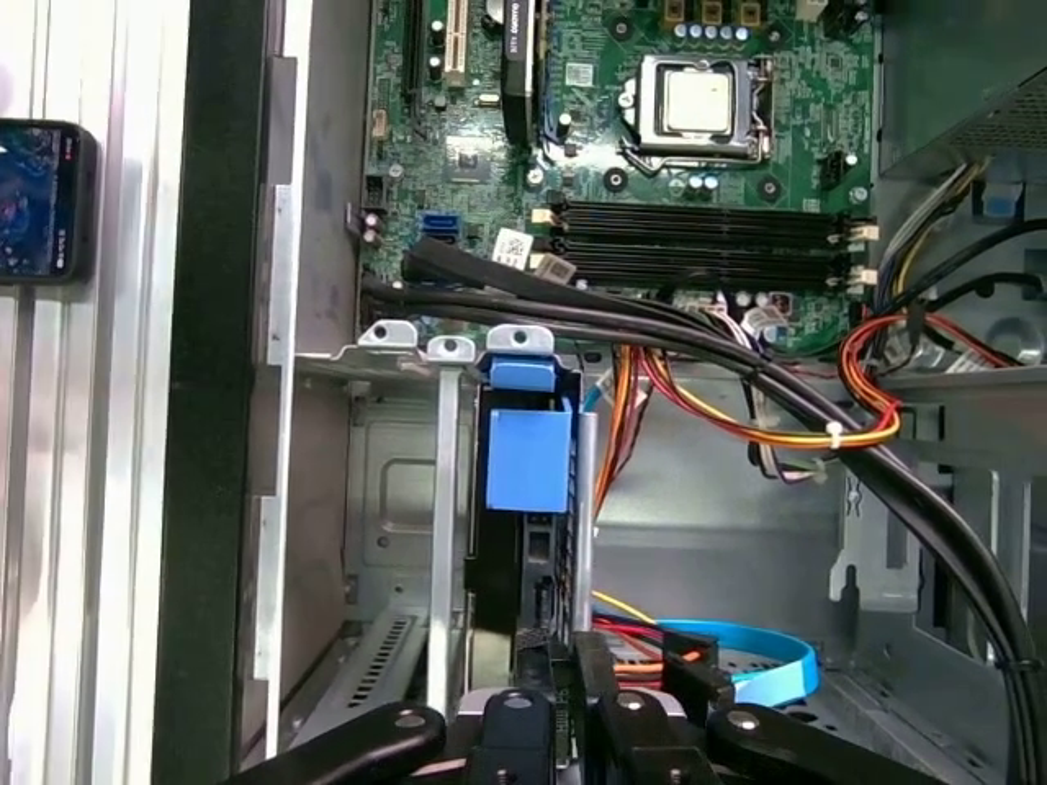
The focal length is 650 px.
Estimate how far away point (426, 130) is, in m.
0.312
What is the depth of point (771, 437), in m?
0.231
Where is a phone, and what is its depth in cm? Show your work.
Location: (40, 195)
Edge pixels: (50, 121), (50, 285)
Apparent size = 285 - 121 = 164 px
True size ≈ 8.0 cm
Depth = focal length × true size / apparent size = 650 × 8.0 / 164 = 31.7 cm
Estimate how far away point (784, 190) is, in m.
0.314
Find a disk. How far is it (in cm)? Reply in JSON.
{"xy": [521, 565], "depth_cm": 17.3}
